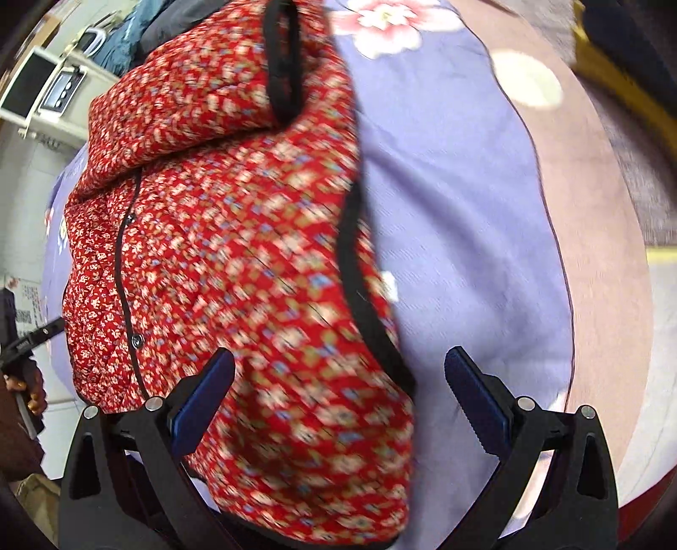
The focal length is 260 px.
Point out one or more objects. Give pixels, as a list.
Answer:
- sheet (600, 236)
- jacket (237, 236)
- screen (29, 82)

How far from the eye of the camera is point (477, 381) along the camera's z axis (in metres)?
0.08

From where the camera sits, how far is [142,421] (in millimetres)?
51

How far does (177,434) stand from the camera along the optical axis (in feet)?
0.18

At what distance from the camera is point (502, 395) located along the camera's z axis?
0.07 metres

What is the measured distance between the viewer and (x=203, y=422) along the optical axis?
7.5 cm

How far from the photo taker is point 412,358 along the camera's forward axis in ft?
0.43

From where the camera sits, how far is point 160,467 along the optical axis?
0.04 meters
